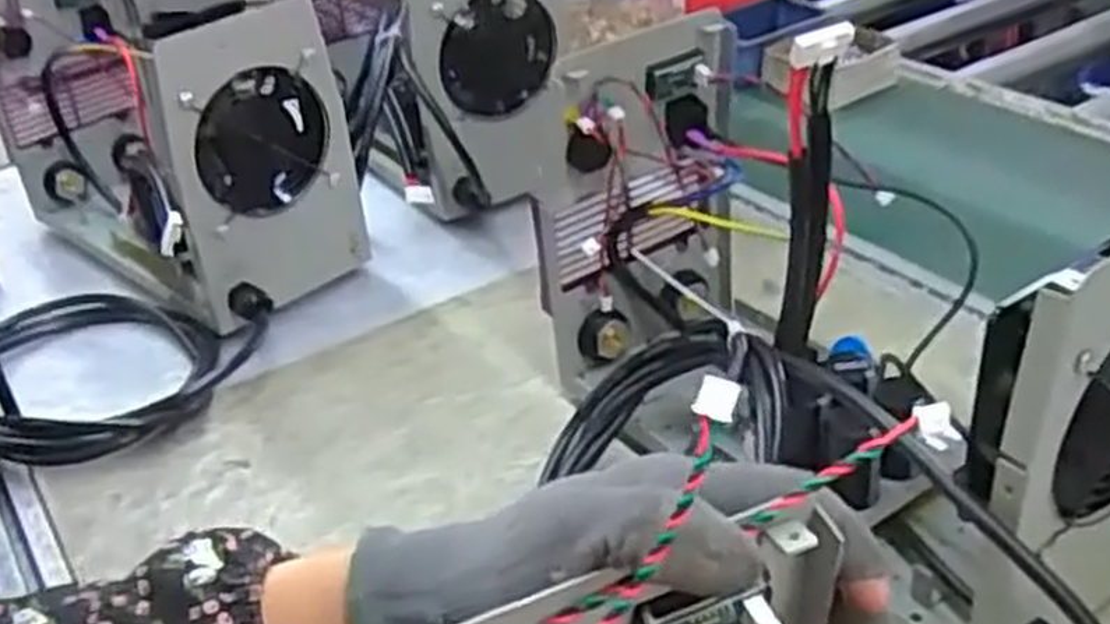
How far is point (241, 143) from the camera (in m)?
0.841
